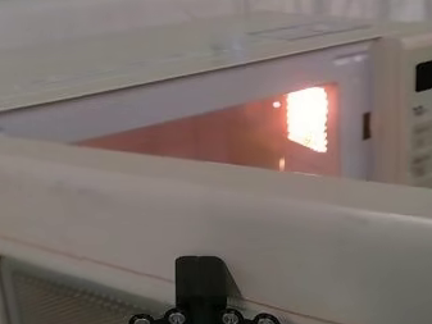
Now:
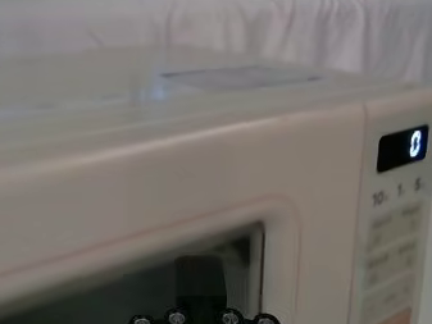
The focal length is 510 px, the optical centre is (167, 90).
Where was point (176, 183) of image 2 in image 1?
[267, 96]
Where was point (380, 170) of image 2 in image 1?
[417, 90]
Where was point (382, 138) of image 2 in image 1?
[418, 66]
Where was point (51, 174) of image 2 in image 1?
[194, 89]
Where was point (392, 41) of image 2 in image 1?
out of view
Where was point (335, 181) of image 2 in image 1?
[381, 96]
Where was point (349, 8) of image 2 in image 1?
out of view
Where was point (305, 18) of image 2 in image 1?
out of view
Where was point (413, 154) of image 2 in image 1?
out of view
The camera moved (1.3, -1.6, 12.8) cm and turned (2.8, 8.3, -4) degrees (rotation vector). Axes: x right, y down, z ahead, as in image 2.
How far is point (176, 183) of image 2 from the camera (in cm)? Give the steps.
Match in image 1: (267, 96)
Lens distortion: small
Without the rotation = (267, 96) rotated by (-2.8, -8.3, 4) degrees = (191, 125)
Disparity in y = 125 − 183 = -58 px
Pixels from centre = 125 − 90 = 35 px
Depth = (focal length × move down − pixels from centre × move ahead) ÷ disparity = (510 × (-1.6) − 35 × 12.8) ÷ (-58) = (-816 − 448) ÷ (-58) = -1264 ÷ (-58) = 21.8 cm
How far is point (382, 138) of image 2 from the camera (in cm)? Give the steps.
Match in image 1: (418, 66)
Lens distortion: small
Without the rotation = (418, 66) rotated by (-2.8, -8.3, 4) degrees = (332, 106)
Disparity in x = 332 − 382 = -50 px
Pixels from centre = 332 − 167 = 165 px
Depth = (focal length × move right − pixels from centre × move ahead) ÷ disparity = (510 × 1.3 − 165 × 12.8) ÷ (-50) = (663 − 2112) ÷ (-50) = -1449 ÷ (-50) = 29.0 cm
